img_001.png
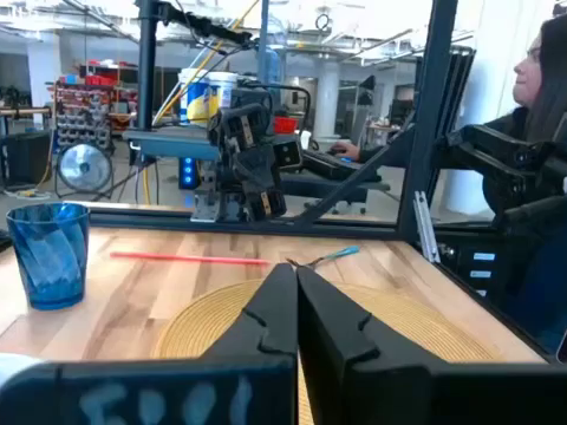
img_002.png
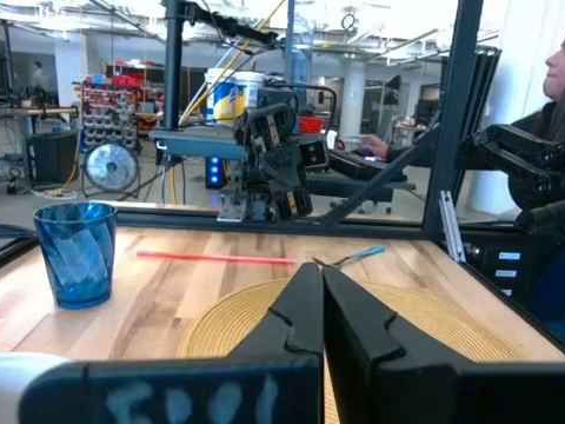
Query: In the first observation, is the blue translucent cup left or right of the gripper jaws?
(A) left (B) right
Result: (A) left
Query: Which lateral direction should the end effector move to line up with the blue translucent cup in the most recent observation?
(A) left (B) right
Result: (A) left
